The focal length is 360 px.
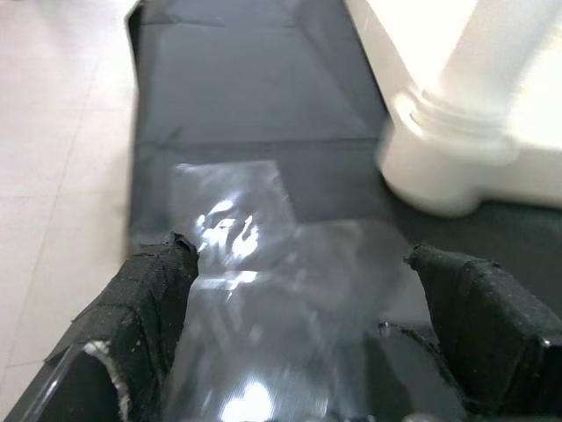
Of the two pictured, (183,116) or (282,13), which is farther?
(282,13)

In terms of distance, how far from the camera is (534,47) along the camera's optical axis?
0.152 meters

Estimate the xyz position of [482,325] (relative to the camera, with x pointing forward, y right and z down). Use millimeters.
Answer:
(74, 41, 24)

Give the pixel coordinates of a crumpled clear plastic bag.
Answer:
(264, 290)

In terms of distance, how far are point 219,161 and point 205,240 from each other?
2.62 inches

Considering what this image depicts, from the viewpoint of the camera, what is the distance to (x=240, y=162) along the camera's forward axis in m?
0.230

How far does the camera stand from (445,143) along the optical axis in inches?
6.93

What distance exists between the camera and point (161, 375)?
7.6 centimetres

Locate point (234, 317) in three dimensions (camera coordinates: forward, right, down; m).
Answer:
(0.152, -0.021, 0.045)

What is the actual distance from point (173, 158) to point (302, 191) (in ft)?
0.274

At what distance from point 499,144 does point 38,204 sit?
1.138m

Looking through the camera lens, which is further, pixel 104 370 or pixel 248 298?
pixel 248 298

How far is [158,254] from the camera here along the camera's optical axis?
8.5cm

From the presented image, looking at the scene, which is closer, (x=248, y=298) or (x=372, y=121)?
(x=248, y=298)

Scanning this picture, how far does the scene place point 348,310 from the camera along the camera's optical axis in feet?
0.530

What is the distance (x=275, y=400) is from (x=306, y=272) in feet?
0.194

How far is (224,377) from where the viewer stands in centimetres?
13.6

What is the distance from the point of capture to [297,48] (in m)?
0.373
